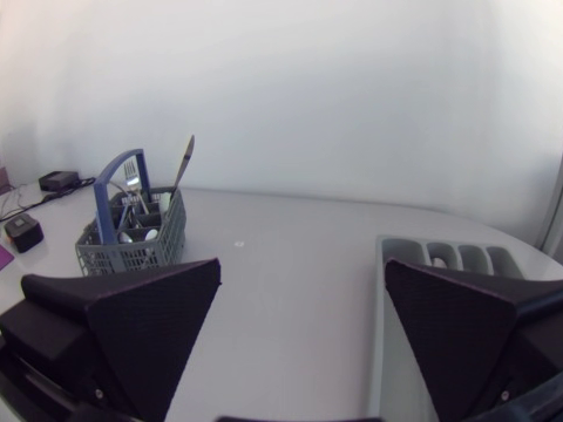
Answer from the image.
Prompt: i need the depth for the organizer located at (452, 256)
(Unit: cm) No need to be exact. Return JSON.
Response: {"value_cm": 40}

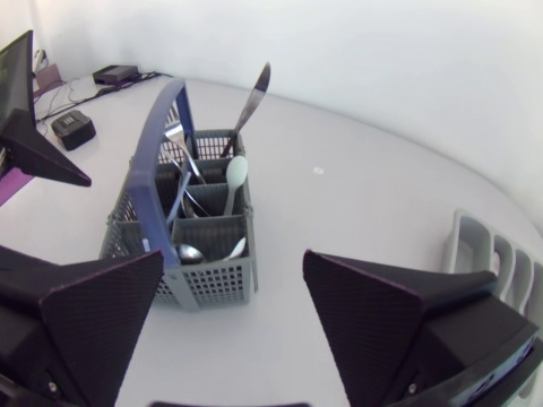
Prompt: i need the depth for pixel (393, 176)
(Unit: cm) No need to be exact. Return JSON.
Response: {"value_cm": 49}

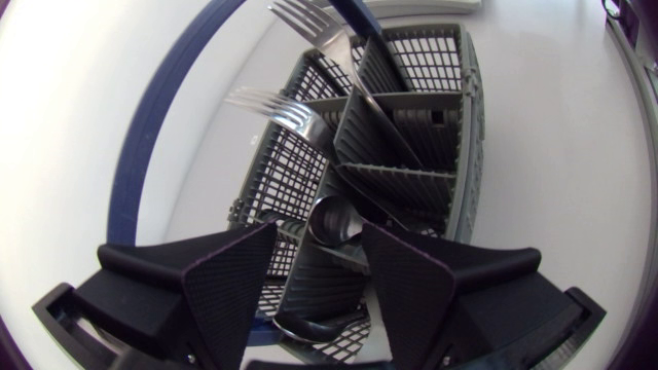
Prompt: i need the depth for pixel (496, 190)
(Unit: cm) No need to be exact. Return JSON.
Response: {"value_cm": 16}

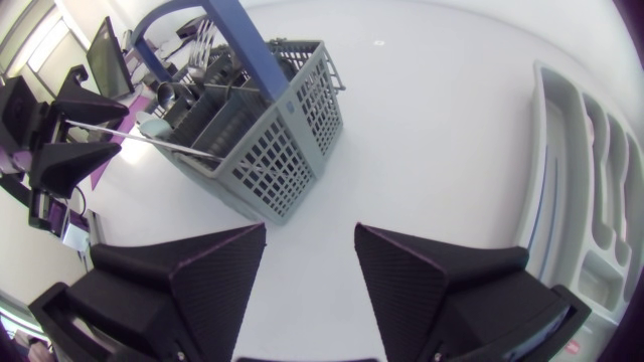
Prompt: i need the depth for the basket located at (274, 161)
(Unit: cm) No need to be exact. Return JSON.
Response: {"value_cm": 18}

